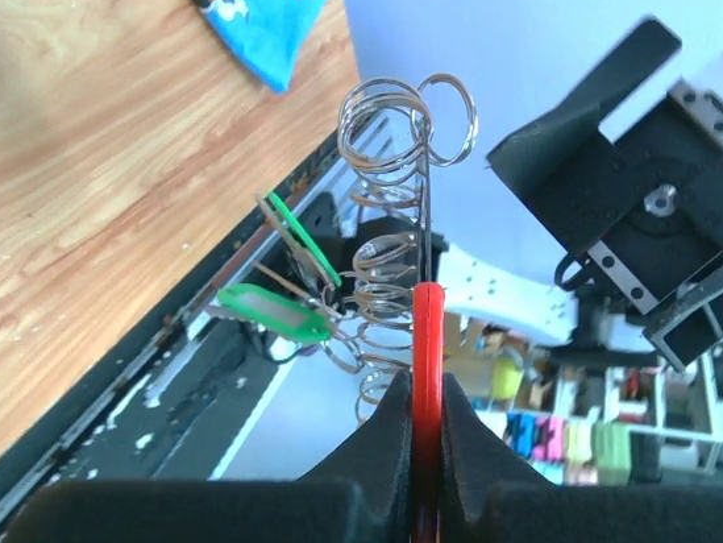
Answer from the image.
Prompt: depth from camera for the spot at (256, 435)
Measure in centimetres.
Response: Approx. 53.7 centimetres

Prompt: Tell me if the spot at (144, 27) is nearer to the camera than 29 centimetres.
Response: No

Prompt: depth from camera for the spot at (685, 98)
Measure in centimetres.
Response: Approx. 25.5 centimetres

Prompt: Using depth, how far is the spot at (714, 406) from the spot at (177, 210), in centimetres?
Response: Approx. 444.0 centimetres

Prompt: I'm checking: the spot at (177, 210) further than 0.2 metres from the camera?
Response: Yes

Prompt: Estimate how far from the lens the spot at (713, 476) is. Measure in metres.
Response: Approx. 3.686 metres

